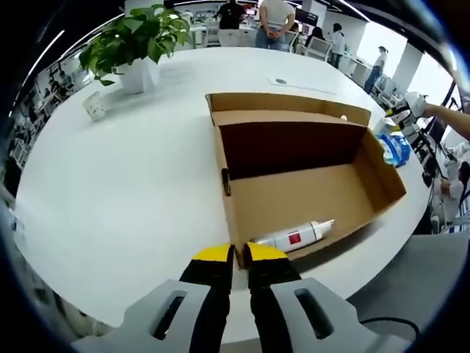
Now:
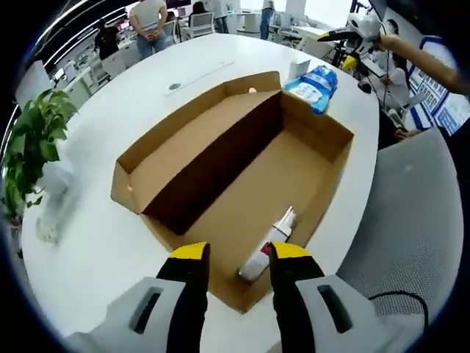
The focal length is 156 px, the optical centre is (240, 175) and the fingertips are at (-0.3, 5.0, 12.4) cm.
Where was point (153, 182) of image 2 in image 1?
[239, 119]
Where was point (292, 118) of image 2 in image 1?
[364, 155]
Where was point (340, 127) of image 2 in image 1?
[398, 180]
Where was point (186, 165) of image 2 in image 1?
[268, 121]
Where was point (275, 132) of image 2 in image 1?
[343, 161]
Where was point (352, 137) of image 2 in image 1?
[402, 196]
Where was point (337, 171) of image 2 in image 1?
[373, 216]
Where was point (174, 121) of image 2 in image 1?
[272, 102]
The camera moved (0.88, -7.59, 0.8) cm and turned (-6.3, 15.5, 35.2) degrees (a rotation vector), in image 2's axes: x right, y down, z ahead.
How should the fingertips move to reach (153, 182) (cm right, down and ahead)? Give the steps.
In image 1: (239, 119)
Lens distortion: noticeable, but triangulation still works here
With the camera's turn undone = (239, 119) rotated by (6.3, -15.5, -35.2) degrees = (155, 121)
Disparity in y = 121 − 182 = -61 px
Pixels from centre = 121 − 175 = -54 px
Depth = (focal length × move down − pixels from centre × move ahead) ÷ disparity = (156 × (-7.59) − (-54) × 0.8) ÷ (-61) = (-1184.04 − (-43.2)) ÷ (-61) = -1140.84 ÷ (-61) = 18.7 cm
Right of the camera ≈ -11.7 cm
Down from the camera ≈ 0.9 cm
From the fingertips = (right, down, depth) − fingertips = (-11.7, 0.9, 18.7) − (-0.3, 5.0, 12.4) = (-11.4, -4.1, 6.3) cm
Would closing now pinch that exact spot? no
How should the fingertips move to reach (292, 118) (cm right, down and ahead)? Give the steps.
In image 1: (364, 155)
Lens distortion: too large to triangulate
Depth ≈ 27.2 cm
Right of the camera ≈ 10.0 cm
Down from the camera ≈ -10.9 cm
From the fingertips = (right, down, depth) − fingertips = (10.0, -10.9, 27.2) − (-0.3, 5.0, 12.4) = (10.3, -15.9, 14.8) cm
Would closing now pinch that exact spot? no
